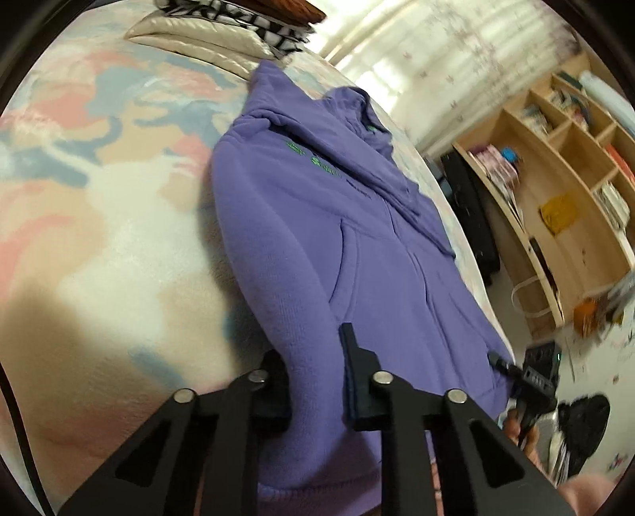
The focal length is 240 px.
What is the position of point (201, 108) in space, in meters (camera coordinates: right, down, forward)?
(-0.113, -0.162, 0.184)

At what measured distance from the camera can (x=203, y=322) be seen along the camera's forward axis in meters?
0.100

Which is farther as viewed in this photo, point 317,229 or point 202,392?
point 317,229

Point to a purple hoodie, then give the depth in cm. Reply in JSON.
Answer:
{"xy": [317, 222], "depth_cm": 19.0}

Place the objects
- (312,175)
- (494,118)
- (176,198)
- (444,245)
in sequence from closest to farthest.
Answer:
(176,198), (312,175), (444,245), (494,118)

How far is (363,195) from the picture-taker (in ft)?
0.969

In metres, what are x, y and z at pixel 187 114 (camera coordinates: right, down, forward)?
(-0.117, -0.145, 0.167)

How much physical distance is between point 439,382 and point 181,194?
0.238 meters

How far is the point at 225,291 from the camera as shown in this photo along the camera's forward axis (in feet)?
0.380

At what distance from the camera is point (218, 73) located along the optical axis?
25.2 centimetres

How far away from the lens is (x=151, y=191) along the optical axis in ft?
0.364

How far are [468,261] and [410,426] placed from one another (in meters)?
0.722

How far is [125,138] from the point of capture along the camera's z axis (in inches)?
4.42

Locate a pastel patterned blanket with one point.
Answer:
(99,178)

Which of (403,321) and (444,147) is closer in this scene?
(403,321)

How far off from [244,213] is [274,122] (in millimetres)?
176

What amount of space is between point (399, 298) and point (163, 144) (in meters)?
0.225

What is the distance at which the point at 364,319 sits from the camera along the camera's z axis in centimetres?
15.8

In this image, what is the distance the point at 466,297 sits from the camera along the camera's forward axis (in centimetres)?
36.3
